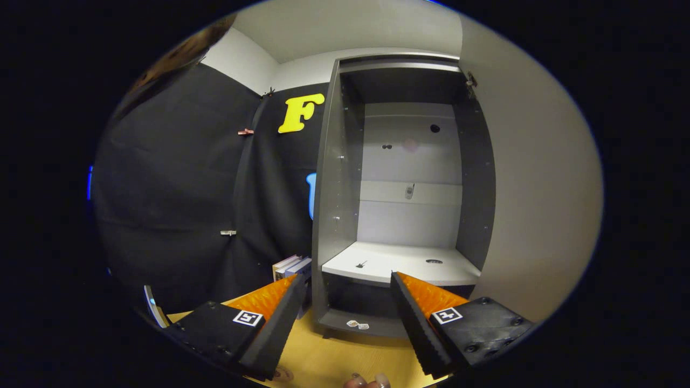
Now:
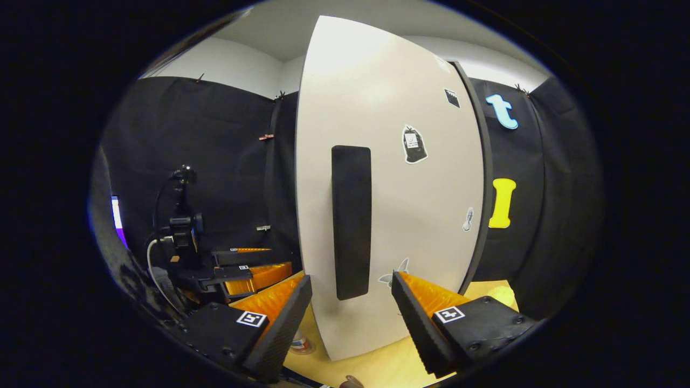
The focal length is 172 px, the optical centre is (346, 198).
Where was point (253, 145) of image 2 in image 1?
[229, 139]
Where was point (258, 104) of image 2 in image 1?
[246, 97]
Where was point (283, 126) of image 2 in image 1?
[265, 123]
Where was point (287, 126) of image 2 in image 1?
[269, 124]
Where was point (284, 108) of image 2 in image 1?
[270, 105]
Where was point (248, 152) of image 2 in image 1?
[224, 145]
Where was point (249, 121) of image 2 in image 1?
[233, 113]
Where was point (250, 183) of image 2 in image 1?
[220, 180]
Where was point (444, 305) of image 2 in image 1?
on the gripper
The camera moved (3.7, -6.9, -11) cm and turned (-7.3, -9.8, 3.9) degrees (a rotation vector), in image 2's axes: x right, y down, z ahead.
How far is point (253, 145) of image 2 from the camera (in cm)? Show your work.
Match in image 1: (229, 139)
Lens distortion: too large to triangulate
Depth ≈ 96.2 cm
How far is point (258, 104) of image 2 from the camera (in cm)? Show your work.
Match in image 1: (246, 97)
Lens distortion: too large to triangulate
Depth ≈ 94.5 cm
